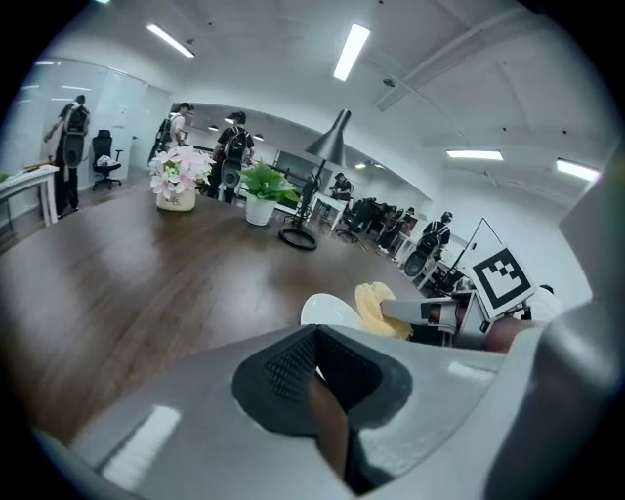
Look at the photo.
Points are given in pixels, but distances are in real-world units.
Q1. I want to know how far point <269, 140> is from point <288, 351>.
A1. roughly 4736 mm

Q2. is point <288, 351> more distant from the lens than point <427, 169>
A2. no

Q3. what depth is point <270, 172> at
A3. roughly 418 mm

